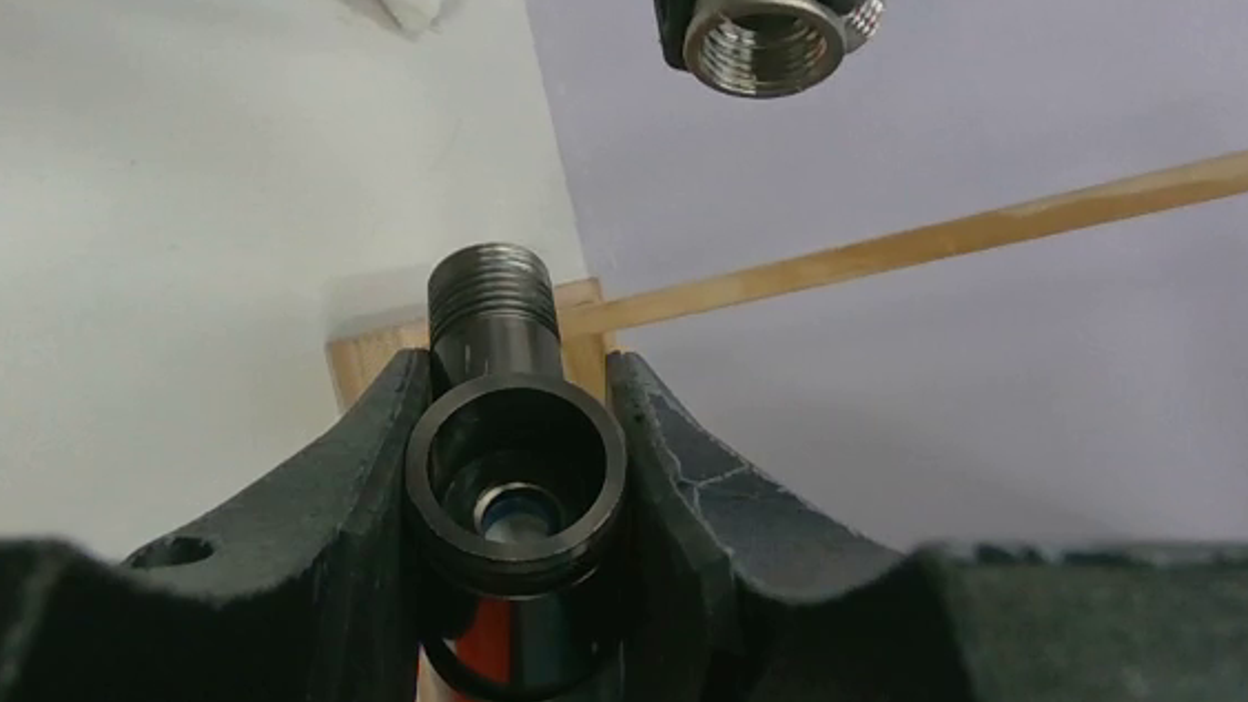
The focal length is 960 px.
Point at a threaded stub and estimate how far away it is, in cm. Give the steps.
Position in the image: (486, 280)
Edges: (429, 295), (550, 284)
Size in pixels = sqrt((550 - 429)^2 + (295 - 284)^2) = 121 px
Actual size ≈ 1.9 cm
Depth = focal length * actual size / size in pixels = 960 * 1.9 / 121 = 15.1 cm
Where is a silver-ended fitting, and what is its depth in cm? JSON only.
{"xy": [768, 40], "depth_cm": 15.9}
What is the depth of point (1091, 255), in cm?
62.9
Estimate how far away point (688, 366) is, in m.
0.761
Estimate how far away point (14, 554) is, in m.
0.034
